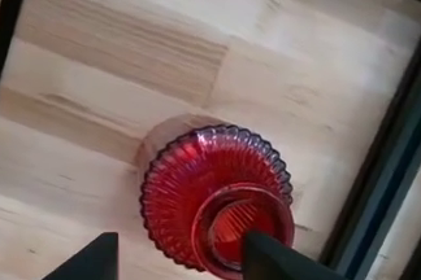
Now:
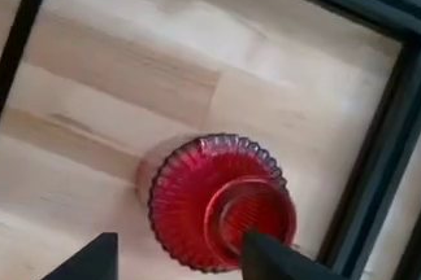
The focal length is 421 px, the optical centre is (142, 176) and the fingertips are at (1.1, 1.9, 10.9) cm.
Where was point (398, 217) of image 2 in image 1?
[418, 197]
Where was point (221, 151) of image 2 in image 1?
[218, 147]
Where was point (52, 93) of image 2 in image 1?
[47, 72]
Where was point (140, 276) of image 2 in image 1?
[142, 259]
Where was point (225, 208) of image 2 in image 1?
[218, 216]
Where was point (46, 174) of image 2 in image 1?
[42, 156]
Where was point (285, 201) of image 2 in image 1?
[281, 208]
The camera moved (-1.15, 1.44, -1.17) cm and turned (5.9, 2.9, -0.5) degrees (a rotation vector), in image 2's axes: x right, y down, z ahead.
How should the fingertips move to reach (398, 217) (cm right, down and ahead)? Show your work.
Match in image 1: (418, 197)
Lens distortion: small
With the camera's turn undone = (418, 197) rotated by (-5.9, -2.9, 0.5) degrees = (391, 242)
Parallax in y = 242 − 217 = 25 px
Pixels from centre = 242 − 176 = 66 px
Depth = (focal length × move down − pixels from centre × move ahead) ÷ parallax = (421 × 1.44 − 66 × (-1.17)) ÷ 25 = (606.24 − (-77.22)) ÷ 25 = 683.46 ÷ 25 = 27.3 cm
Right of the camera ≈ 16.8 cm
Down from the camera ≈ 2.6 cm
From the fingertips = (right, down, depth) − fingertips = (16.8, 2.6, 27.3) − (1.1, 1.9, 10.9) = (15.7, 0.7, 16.4) cm
Would closing now pinch that exact spot? no
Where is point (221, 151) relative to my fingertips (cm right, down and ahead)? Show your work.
Match in image 1: (218, 147)
Lens distortion: small
With the camera's turn undone = (218, 147) rotated by (-5.9, -2.9, 0.5) degrees = (196, 191)
Parallax in y = 191 − 151 = 40 px
Pixels from centre = 191 − 176 = 15 px
Depth = (focal length × move down − pixels from centre × move ahead) ÷ parallax = (421 × 1.44 − 15 × (-1.17)) ÷ 40 = (606.24 − (-17.55)) ÷ 40 = 623.79 ÷ 40 = 15.6 cm
Right of the camera = (x − centre x) × depth ÷ focal length = (221 − 142) × 15.6 ÷ 421 = 2.9 cm
Down from the camera = (y − centre y) × depth ÷ focal length = (151 − 176) × 15.6 ÷ 421 = -0.9 cm
From the fingertips = (right, down, depth) − fingertips = (2.9, -0.9, 15.6) − (1.1, 1.9, 10.9) = (1.8, -2.8, 4.7) cm
Would closing now pinch that exact spot? no
